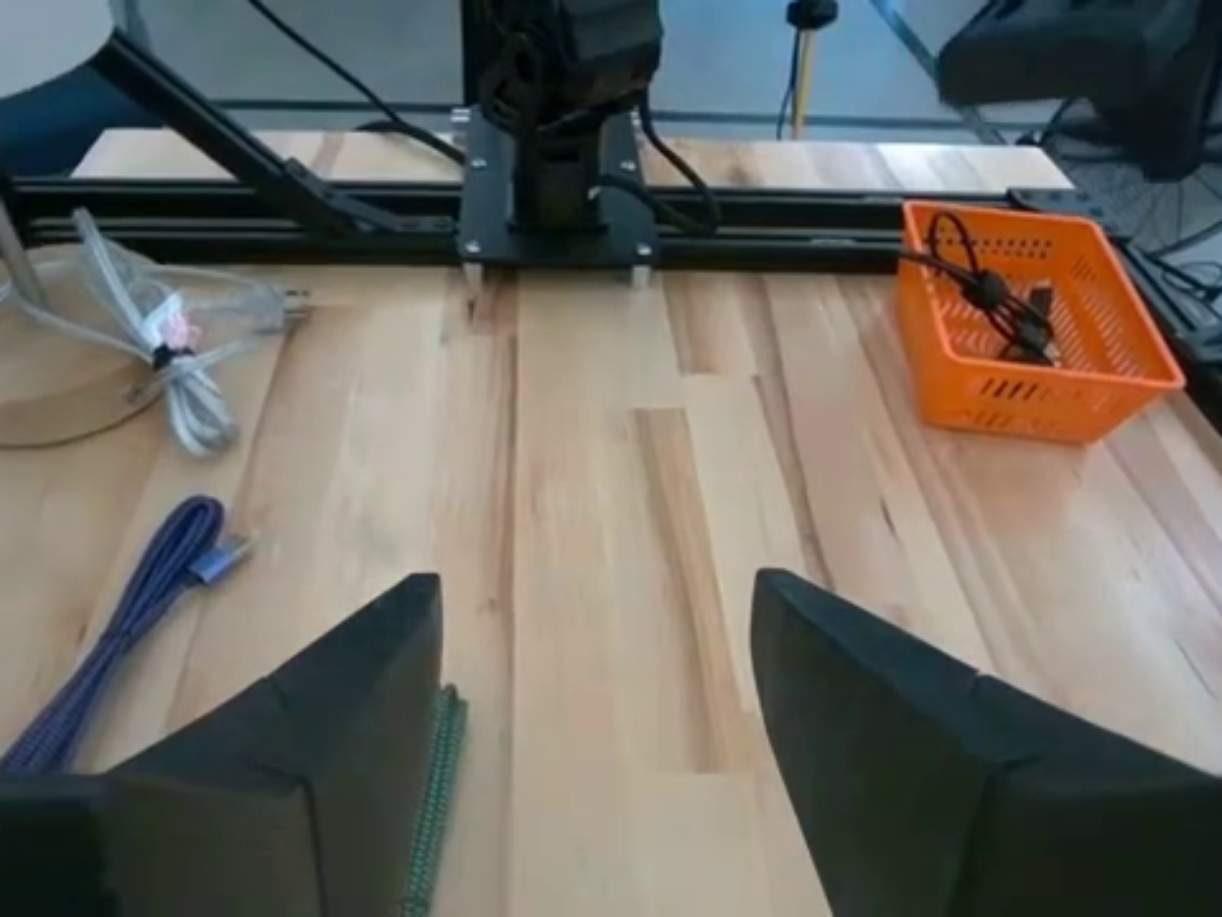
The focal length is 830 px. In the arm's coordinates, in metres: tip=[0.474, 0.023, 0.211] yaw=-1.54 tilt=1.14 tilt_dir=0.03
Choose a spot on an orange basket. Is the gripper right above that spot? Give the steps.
Orange basket: at (1067, 403)
Going straight down, the gripper lands: below the image
Gap right in the image ≈ 0.267 m
Gap up in the image ≈ 0.255 m
Image right, in the arm's axes = (cos(yaw), sin(yaw)) = (cos(-1.54), sin(-1.54)) = (0.031, -1.000)
Image up, in the arm's axes = (-sin(yaw), cos(yaw)) = (1.000, 0.031)
Move = gap right × image right + gap up × image up = 0.267 × (0.031, -1.000) + 0.255 × (1.000, 0.031) = (0.263, -0.259) m
New position = tip + move = (0.474, 0.023) + (0.263, -0.259) = (0.737, -0.236) m
Distance to move = √(0.263² + (-0.259)²) = 0.369 m
Lined up (within 0.02 m)? 0.369 ≥ 0.02, so no
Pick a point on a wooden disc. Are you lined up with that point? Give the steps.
Wooden disc: at (19, 385)
Going straight down, the gripper lands: below the image
Gap right in the image ≈ -0.261 m
Gap up in the image ≈ 0.252 m
Image right, in the arm's axes = (cos(yaw), sin(yaw)) = (cos(-1.54), sin(-1.54)) = (0.031, -1.000)
Image up, in the arm's axes = (-sin(yaw), cos(yaw)) = (1.000, 0.031)
Move = gap right × image right + gap up × image up = -0.261 × (0.031, -1.000) + 0.252 × (1.000, 0.031) = (0.244, 0.269) m
New position = tip + move = (0.474, 0.023) + (0.244, 0.269) = (0.718, 0.292) m
Distance to move = √(0.244² + 0.269²) = 0.363 m
Lined up (within 0.02 m)? 0.363 ≥ 0.02, so no
